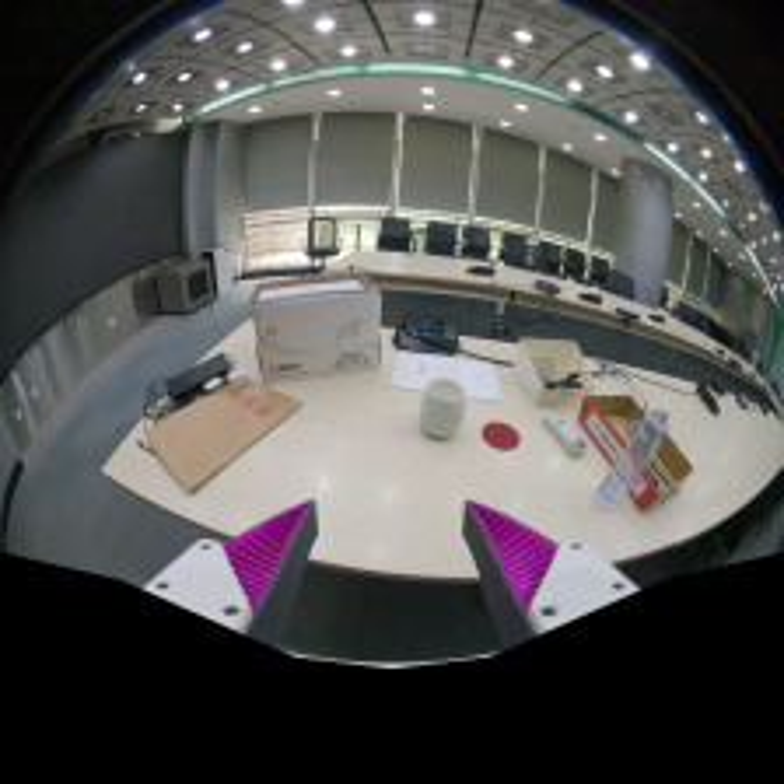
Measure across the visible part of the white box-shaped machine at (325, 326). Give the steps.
True span ≈ 30.3 cm
Opposite edges: (257, 335), (379, 319)
Span in the image = sqrt((379 - 257)^2 + (335 - 319)^2) = 123 px
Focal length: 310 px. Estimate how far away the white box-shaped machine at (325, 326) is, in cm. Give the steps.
Depth = focal length * true span / span in the image = 310 * 30.3 / 123 = 76.4 cm
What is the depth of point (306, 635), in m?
0.82
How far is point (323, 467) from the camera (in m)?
0.55
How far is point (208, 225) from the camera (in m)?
3.41
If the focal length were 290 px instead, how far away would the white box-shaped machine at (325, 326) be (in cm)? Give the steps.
Depth = focal length * true span / span in the image = 290 * 30.3 / 123 = 71.4 cm
